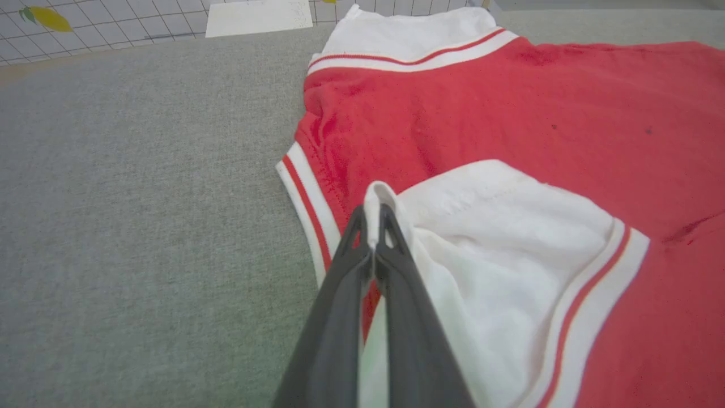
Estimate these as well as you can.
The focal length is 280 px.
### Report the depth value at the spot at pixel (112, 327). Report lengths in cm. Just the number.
10.8

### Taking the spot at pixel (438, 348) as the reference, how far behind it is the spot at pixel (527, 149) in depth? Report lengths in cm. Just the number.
9.5

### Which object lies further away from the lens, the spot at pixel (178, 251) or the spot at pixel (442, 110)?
spot at pixel (442, 110)

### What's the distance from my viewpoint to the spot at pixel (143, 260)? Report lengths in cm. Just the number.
12.1

